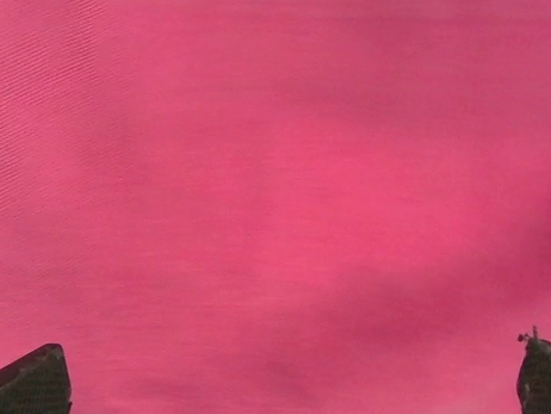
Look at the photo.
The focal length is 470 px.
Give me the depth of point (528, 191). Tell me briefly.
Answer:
The distance from the camera to point (528, 191) is 0.186 metres.
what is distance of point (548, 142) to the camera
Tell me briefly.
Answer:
In camera coordinates, point (548, 142) has a depth of 0.184 metres.
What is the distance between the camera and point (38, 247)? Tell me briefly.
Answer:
Seen from the camera, point (38, 247) lies at a depth of 0.193 metres.
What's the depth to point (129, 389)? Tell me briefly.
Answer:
Point (129, 389) lies at roughly 0.197 metres from the camera.
